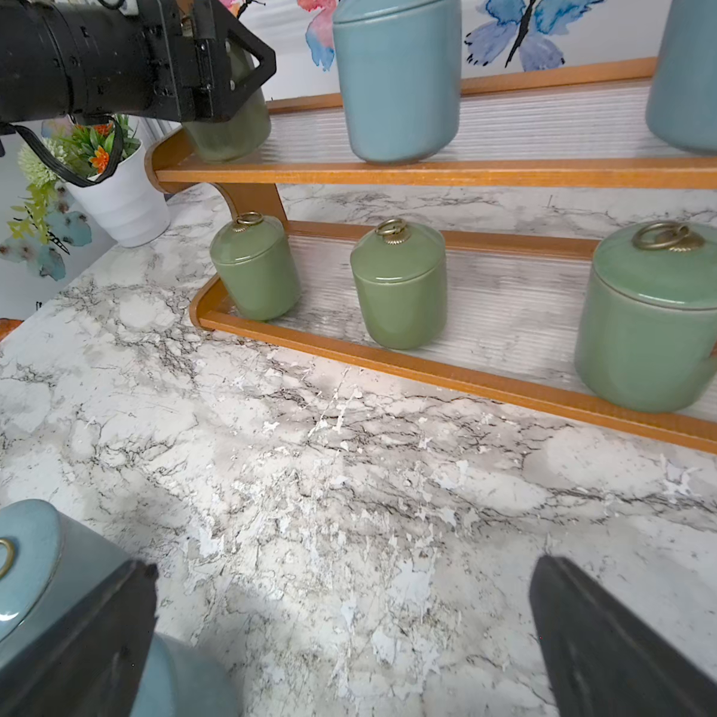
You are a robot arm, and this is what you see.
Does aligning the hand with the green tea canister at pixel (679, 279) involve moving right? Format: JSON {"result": true}
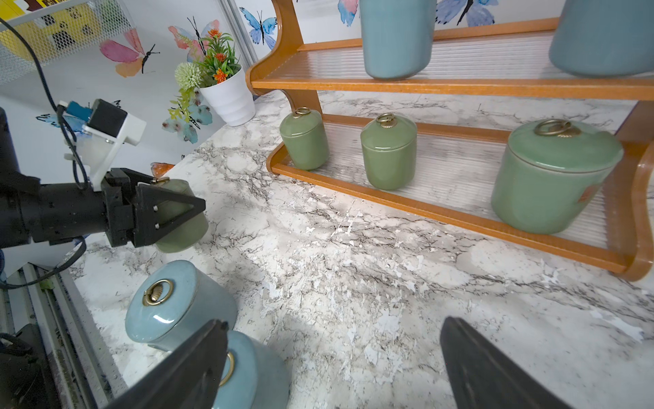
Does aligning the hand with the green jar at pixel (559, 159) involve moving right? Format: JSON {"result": true}
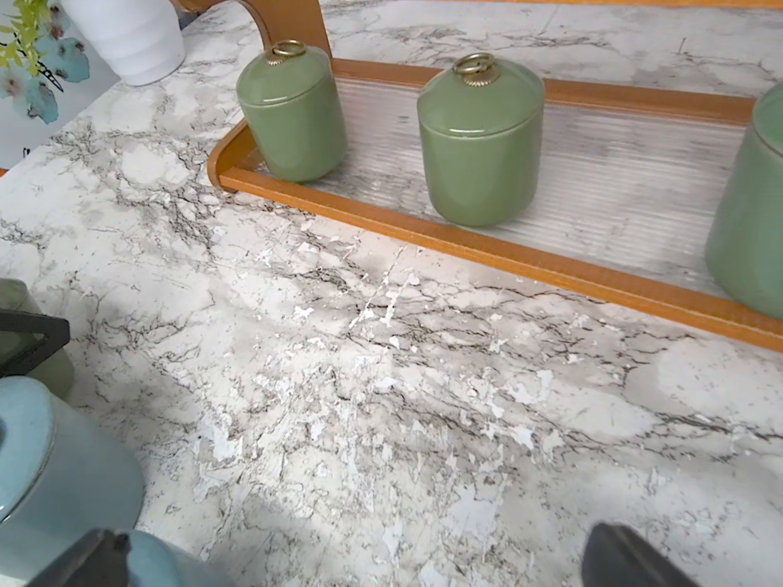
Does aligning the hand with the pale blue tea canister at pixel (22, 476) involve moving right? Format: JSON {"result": false}
